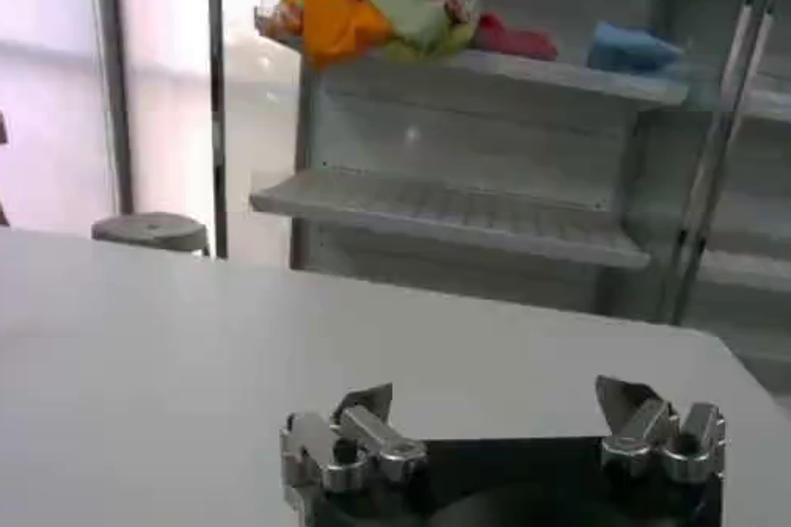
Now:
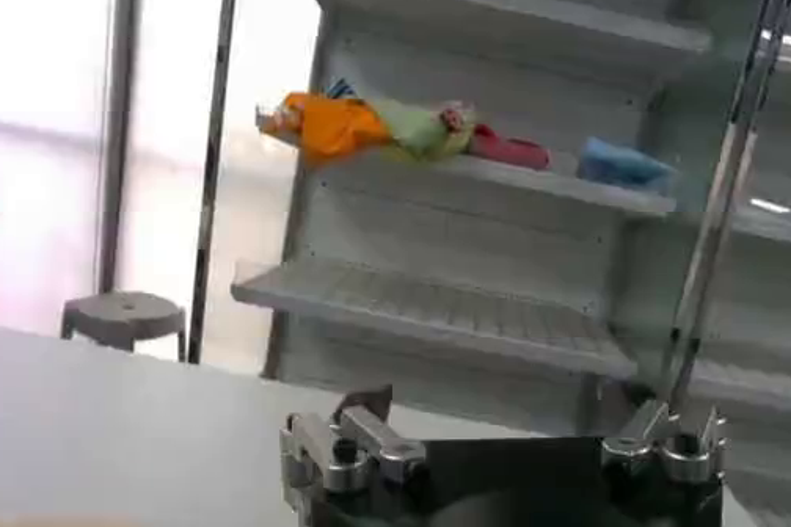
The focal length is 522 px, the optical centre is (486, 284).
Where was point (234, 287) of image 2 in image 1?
[252, 198]
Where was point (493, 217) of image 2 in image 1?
[502, 116]
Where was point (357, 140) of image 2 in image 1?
[359, 38]
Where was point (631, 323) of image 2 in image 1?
[643, 217]
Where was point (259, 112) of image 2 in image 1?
[258, 13]
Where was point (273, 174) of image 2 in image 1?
[277, 84]
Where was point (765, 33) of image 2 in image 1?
out of view
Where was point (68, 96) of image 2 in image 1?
[56, 10]
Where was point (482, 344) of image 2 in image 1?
[497, 241]
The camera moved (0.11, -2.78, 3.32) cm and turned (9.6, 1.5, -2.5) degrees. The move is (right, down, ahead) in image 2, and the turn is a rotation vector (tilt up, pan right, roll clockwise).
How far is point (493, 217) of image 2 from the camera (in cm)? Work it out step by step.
In image 1: (502, 116)
Lens distortion: small
Without the rotation = (502, 116) rotated by (-9.6, -1.5, 2.5) degrees = (493, 209)
Parallax in y = 209 - 217 = -8 px, too small to triangulate
Depth ≈ 142.6 cm
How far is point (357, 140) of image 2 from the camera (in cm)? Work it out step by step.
In image 1: (359, 38)
Lens distortion: small
Without the rotation = (359, 38) rotated by (-9.6, -1.5, 2.5) degrees = (361, 132)
Parallax in y = 132 - 140 = -8 px, too small to triangulate
Depth ≈ 102.9 cm
